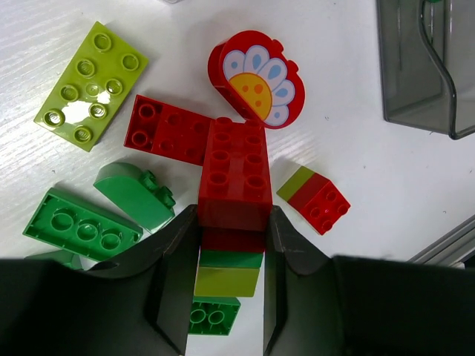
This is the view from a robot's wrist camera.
the yellow-green brick at x=304, y=173 left or right of hand:
right
camera range to the yellow-green brick at x=304, y=173:
9 inches
